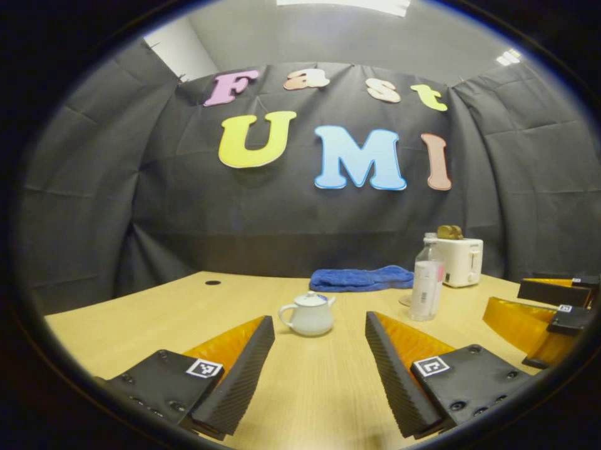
- Say whether pixel (x=239, y=272) sits closer to the lens than the small white teapot @ (x=308, y=316) does. Answer in JSON.
- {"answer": false}
- camera to the bottle @ (x=427, y=286) distance pls
(Unit: centimeters) Answer in JSON.
- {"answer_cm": 31.5}
- Please tell me the depth of pixel (x=255, y=215) as seen from the camera. (Unit: centimeters) Answer in JSON.
- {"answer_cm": 76.9}
